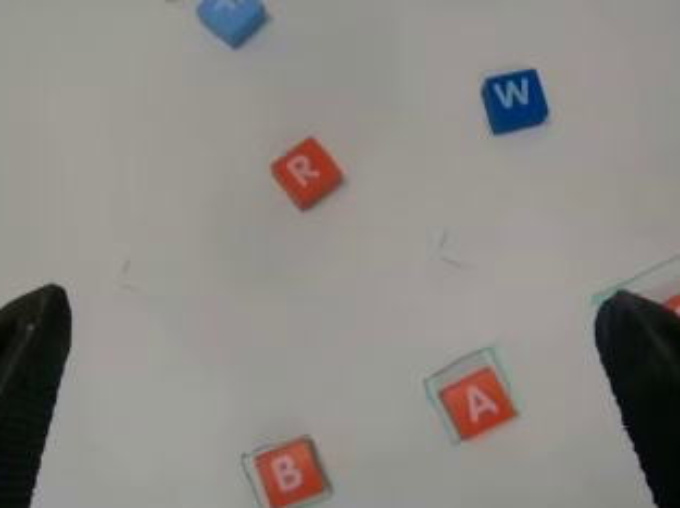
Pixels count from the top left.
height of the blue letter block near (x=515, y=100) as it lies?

1.6 centimeters.

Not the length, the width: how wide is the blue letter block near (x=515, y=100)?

3.2 centimeters.

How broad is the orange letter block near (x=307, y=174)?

3.1 centimeters.

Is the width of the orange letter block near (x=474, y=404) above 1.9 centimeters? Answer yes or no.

Yes.

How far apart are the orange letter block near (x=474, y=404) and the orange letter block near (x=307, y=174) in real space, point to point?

15.8 centimeters.

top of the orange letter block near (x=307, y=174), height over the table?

1.7 centimeters.

